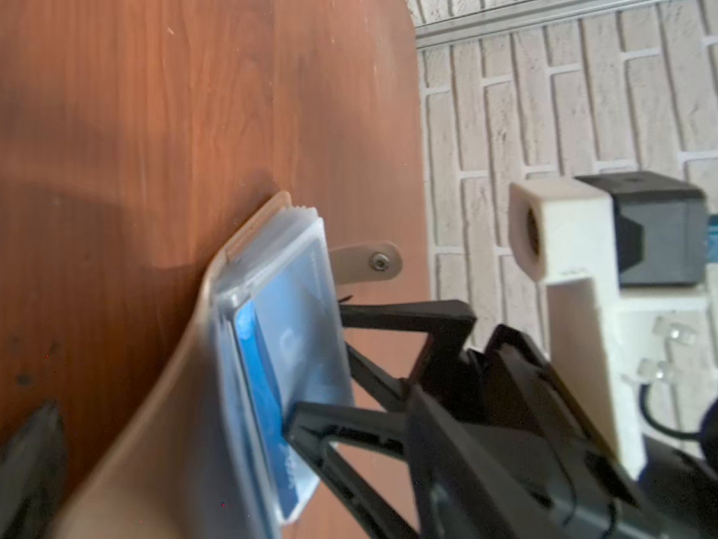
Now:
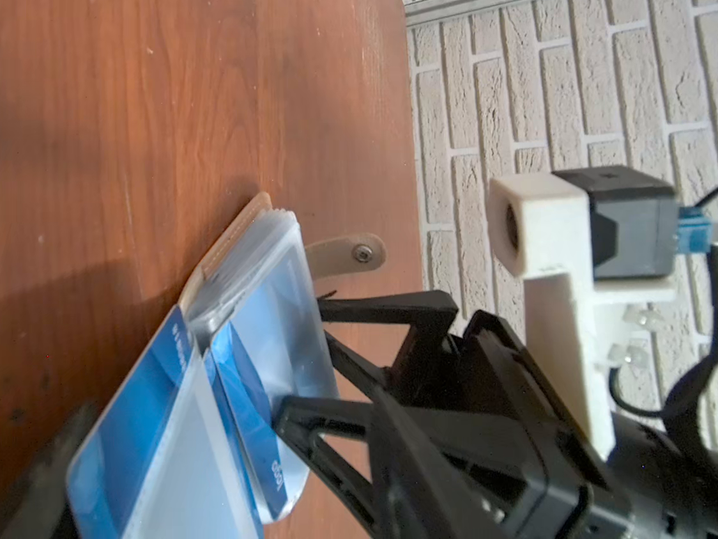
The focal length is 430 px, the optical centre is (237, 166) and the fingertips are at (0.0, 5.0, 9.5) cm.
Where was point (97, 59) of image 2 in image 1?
[119, 32]
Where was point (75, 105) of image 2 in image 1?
[96, 73]
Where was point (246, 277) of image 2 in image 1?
[271, 261]
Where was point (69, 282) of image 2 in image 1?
[82, 248]
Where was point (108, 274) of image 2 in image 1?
[122, 246]
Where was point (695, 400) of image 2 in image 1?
out of view
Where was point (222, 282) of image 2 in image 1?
[246, 265]
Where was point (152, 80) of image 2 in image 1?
[172, 60]
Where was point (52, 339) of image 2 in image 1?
[63, 304]
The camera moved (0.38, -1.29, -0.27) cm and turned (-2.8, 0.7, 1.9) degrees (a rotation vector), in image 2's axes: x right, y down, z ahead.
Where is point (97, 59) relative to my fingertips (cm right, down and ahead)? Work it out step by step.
In image 1: (119, 32)
Lens distortion: small
Corrected for the turn = (119, 32) rotated by (2.8, -0.7, -1.9) degrees = (107, 12)
Shift in y = 12 - 59 = -47 px
Pixels from centre = 12 - 166 = -154 px
Depth = (focal length * move down - pixels from centre * move ahead) / shift = (430 * (-1.29) - (-154) * (-0.27)) / (-47) = (-554.7 - 41.58) / (-47) = -596.28 / (-47) = 12.7 cm
Right of the camera ~ -4.1 cm
Down from the camera ~ -3.0 cm
From the fingertips = (right, down, depth) - fingertips = (-4.1, -3.0, 12.7) - (0.0, 5.0, 9.5) = (-4.1, -8.0, 3.2) cm
Is that point where the fingertips would close? no
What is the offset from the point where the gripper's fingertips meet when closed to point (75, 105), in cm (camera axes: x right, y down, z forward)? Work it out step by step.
In image 1: (96, 73)
Lens distortion: small
Corrected for the turn = (96, 73) rotated by (2.8, -0.7, -1.9) degrees = (85, 55)
Shift in y = 55 - 105 = -50 px
Pixels from centre = 55 - 166 = -111 px
Depth = (focal length * move down - pixels from centre * move ahead) / shift = (430 * (-1.29) - (-111) * (-0.27)) / (-50) = (-554.7 - 29.97) / (-50) = -584.67 / (-50) = 11.7 cm
Right of the camera = (x - centre x) * depth / focal length = (75 - 237) * 11.7 / 430 = -4.4 cm
Down from the camera = (y - centre y) * depth / focal length = (105 - 166) * 11.7 / 430 = -1.7 cm
From the fingertips = (right, down, depth) - fingertips = (-4.4, -1.7, 11.7) - (0.0, 5.0, 9.5) = (-4.4, -6.7, 2.2) cm
Is that point where the fingertips would close? no
